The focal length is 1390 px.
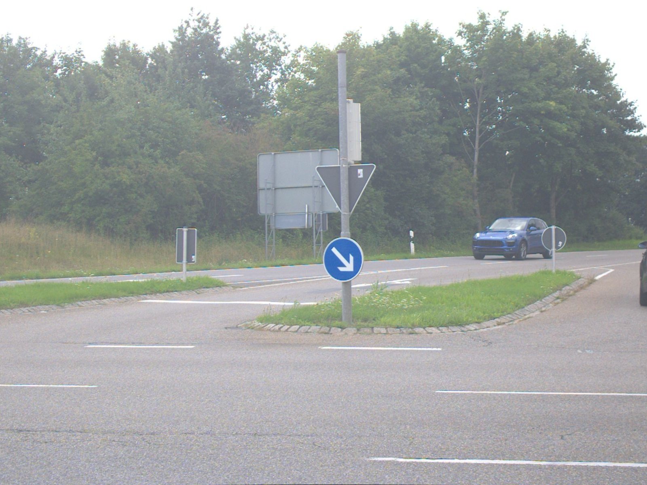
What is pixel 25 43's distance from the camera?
212 ft

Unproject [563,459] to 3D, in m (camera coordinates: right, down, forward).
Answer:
(1.50, 1.35, 8.69)

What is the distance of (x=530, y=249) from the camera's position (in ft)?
168

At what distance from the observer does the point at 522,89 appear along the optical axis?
233 ft

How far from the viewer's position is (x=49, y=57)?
66550 mm

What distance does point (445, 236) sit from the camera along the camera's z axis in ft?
204

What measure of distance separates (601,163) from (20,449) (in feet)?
218

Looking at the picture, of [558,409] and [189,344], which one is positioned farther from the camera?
[189,344]

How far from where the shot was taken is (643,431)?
32.2 ft

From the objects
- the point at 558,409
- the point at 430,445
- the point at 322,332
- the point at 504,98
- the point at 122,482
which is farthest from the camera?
the point at 504,98

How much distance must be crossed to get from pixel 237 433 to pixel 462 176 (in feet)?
188

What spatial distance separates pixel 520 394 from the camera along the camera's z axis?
39.1ft

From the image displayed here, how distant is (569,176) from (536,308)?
54121 millimetres

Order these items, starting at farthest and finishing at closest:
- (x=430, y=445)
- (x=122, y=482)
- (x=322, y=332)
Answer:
1. (x=322, y=332)
2. (x=430, y=445)
3. (x=122, y=482)

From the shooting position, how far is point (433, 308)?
20822mm

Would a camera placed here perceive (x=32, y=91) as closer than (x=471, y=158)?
Yes

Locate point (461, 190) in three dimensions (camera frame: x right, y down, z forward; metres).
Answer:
(6.47, -2.44, 64.84)

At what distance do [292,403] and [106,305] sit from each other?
1398 centimetres

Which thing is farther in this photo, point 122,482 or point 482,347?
point 482,347

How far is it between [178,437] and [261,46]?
63554 millimetres

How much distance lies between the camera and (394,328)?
1854cm

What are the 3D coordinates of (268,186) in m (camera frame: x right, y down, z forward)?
(-2.15, -2.15, 54.05)

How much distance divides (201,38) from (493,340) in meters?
52.1
